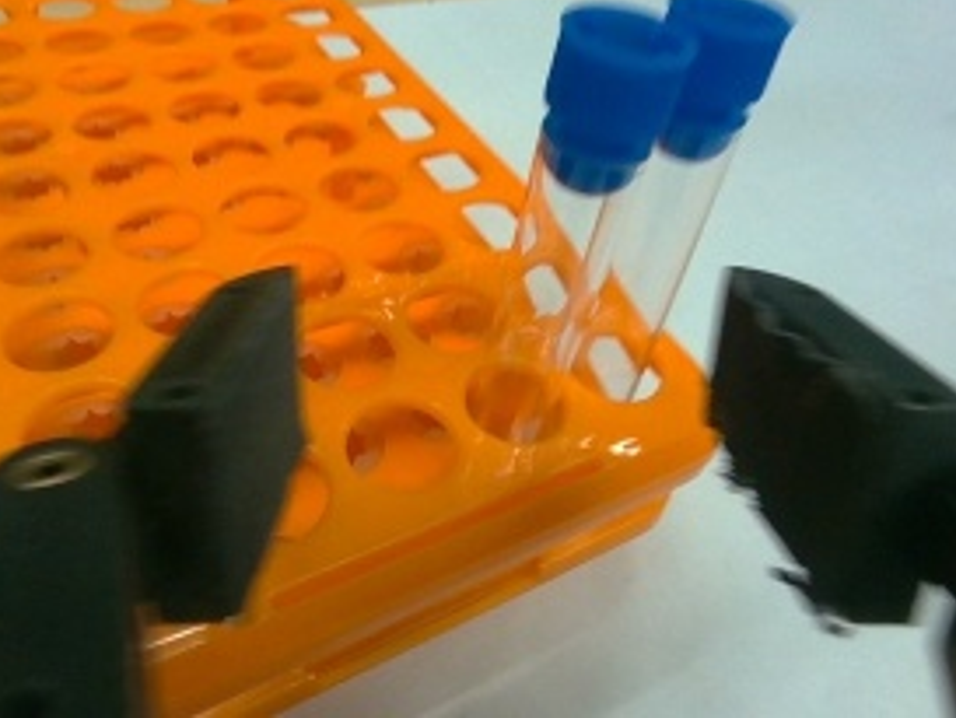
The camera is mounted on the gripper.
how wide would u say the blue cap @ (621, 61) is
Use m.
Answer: 0.014 m.
